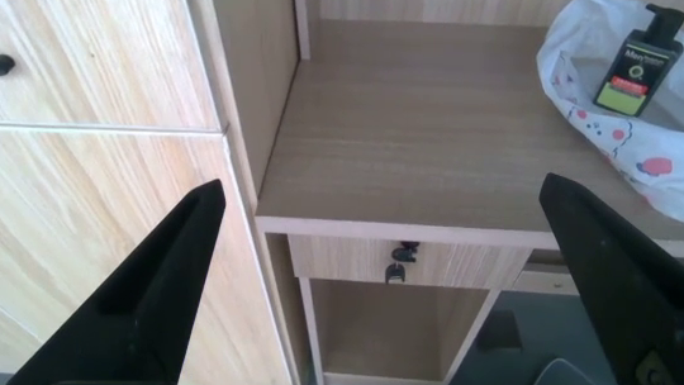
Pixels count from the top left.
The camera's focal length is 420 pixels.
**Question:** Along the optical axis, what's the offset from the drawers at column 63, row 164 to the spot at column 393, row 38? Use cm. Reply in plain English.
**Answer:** Around 29.7 cm, I think.

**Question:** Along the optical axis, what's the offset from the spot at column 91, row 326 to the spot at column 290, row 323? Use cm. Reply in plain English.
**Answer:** Around 62.4 cm, I think.

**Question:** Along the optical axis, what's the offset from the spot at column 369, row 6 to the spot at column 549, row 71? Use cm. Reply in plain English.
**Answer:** Around -20.4 cm, I think.

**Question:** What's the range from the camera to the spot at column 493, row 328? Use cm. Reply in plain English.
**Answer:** 108.8 cm from the camera.

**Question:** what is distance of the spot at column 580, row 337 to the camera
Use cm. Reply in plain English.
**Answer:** That's 107.4 cm.

